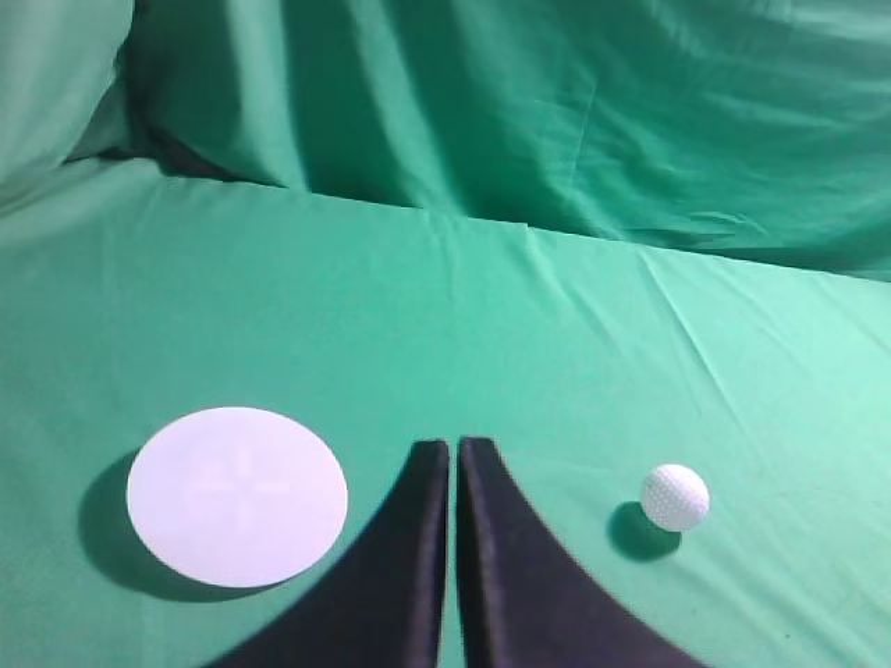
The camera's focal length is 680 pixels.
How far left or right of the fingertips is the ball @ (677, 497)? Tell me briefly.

About 13.3 cm to the right, I think.

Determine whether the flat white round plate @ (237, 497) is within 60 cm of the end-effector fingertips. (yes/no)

yes

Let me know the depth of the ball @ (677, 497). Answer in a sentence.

I'd estimate 40.6 cm.

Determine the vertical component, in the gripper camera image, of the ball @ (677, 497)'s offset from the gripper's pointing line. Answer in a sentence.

Nudge it 17.6 cm down.

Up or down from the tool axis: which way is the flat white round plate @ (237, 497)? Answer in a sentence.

Move down.

